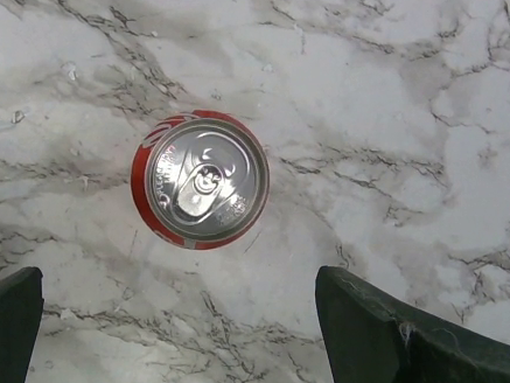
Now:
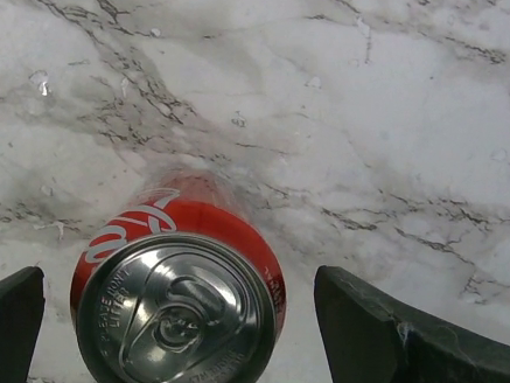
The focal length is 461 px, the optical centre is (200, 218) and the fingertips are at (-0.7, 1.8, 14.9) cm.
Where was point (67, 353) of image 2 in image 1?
[90, 284]
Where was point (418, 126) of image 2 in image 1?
[341, 97]
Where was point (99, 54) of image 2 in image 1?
[114, 49]
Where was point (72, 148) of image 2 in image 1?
[94, 119]
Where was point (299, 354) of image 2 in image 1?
[272, 273]
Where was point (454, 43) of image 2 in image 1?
[359, 40]
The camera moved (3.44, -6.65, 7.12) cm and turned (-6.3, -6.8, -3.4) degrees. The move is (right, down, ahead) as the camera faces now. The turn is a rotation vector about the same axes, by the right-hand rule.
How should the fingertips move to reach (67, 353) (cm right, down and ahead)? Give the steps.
Match in image 1: (90, 284)
Lens distortion: small
Corrected for the turn = (90, 284) rotated by (6.3, 6.8, 3.4) degrees = (145, 227)
Shift in y = 227 - 353 = -126 px
Pixels from centre = 227 - 218 = 9 px
Depth = (focal length × move down - pixels from centre × move ahead) / shift = (461 × (-6.65) - 9 × 7.12) / (-126) = (-3065.65 - 64.08) / (-126) = -3129.73 / (-126) = 24.8 cm
Right of the camera = (x - centre x) × depth / focal length = (67 - 200) × 24.8 / 461 = -7.2 cm
Down from the camera = (y - centre y) × depth / focal length = (353 - 218) × 24.8 / 461 = 7.3 cm
Offset = (right, down, depth) - fingertips = (-7.2, 7.3, 24.8) - (-0.7, 1.8, 14.9) = (-6.5, 5.5, 9.9) cm
Between the fingers? no
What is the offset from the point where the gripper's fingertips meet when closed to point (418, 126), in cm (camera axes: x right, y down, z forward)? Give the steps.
Match in image 1: (341, 97)
Lens distortion: small
Corrected for the turn = (341, 97) rotated by (6.3, 6.8, 3.4) degrees = (419, 45)
Shift in y = 45 - 126 = -81 px
Pixels from centre = 45 - 218 = -173 px
Depth = (focal length × move down - pixels from centre × move ahead) / shift = (461 × (-6.65) - (-173) × 7.12) / (-81) = (-3065.65 - (-1231.76)) / (-81) = -1833.89 / (-81) = 22.6 cm
Right of the camera = (x - centre x) × depth / focal length = (418 - 200) × 22.6 / 461 = 10.7 cm
Down from the camera = (y - centre y) × depth / focal length = (126 - 218) × 22.6 / 461 = -4.5 cm
Offset = (right, down, depth) - fingertips = (10.7, -4.5, 22.6) - (-0.7, 1.8, 14.9) = (11.4, -6.3, 7.7) cm
Between the fingers? no
